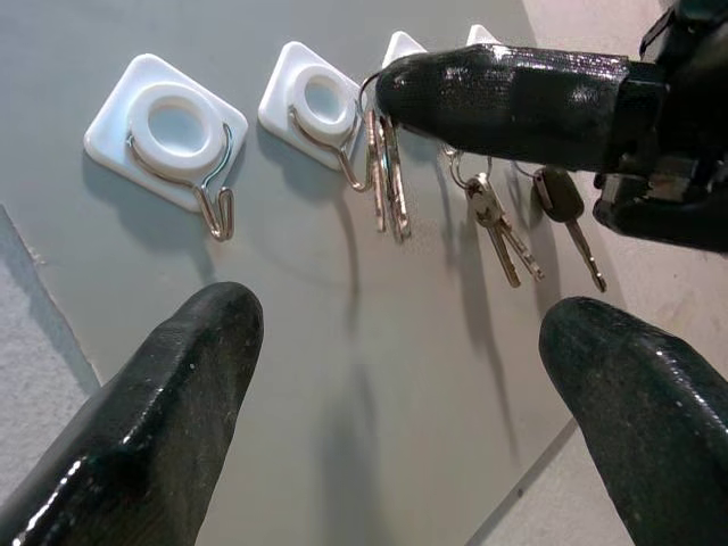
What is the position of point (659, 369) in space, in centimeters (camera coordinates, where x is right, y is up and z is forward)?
(4.3, -1.4, 6.8)

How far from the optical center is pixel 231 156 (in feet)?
0.520

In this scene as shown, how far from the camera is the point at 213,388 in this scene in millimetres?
74

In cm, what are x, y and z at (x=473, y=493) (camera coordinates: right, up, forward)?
(4.8, -10.2, 21.2)

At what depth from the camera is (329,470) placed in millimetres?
170

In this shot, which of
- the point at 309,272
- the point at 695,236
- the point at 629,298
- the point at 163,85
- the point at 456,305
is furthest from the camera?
the point at 629,298

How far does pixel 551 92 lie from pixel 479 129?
2.0 centimetres

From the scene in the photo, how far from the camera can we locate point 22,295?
0.411 ft

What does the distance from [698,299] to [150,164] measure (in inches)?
17.33

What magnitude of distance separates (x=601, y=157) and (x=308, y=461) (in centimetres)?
13.7

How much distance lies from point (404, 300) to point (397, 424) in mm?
52

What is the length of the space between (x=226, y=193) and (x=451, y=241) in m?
0.118

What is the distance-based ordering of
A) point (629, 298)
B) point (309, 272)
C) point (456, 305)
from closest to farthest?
point (309, 272) → point (456, 305) → point (629, 298)

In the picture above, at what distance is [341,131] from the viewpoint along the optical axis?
0.604 feet

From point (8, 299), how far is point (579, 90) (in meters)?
0.161

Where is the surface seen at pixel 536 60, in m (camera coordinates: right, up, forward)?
(0.044, 0.056, 0.121)

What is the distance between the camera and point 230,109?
0.526 feet

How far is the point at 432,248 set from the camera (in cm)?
21.5

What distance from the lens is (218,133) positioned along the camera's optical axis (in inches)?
6.01

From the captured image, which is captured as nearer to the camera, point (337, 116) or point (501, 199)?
point (337, 116)

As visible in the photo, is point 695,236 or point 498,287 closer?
point 695,236

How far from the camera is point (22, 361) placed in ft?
0.408

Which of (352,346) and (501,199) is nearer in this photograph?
(352,346)
